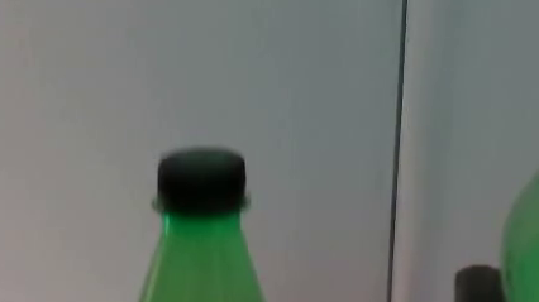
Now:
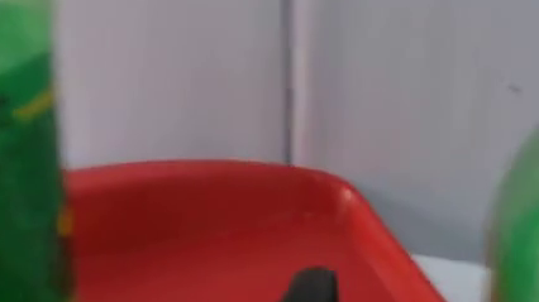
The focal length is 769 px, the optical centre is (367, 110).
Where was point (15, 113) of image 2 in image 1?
out of view
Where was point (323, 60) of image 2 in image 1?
out of view
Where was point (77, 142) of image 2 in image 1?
out of view
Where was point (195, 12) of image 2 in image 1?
[323, 274]
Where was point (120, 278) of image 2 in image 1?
out of view
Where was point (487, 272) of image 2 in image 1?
out of view
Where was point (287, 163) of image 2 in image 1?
out of view
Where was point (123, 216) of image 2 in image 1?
out of view
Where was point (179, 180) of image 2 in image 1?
out of view
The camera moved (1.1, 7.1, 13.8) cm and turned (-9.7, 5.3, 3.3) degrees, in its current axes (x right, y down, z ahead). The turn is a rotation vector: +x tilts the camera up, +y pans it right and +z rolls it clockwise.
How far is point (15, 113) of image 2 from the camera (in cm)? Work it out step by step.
Same point in image 1: out of view, so can't triangulate
Depth by eye ≈ 13.9 cm
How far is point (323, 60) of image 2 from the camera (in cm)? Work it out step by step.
Same point in image 1: out of view, so can't triangulate
Depth by eye ≈ 36.1 cm
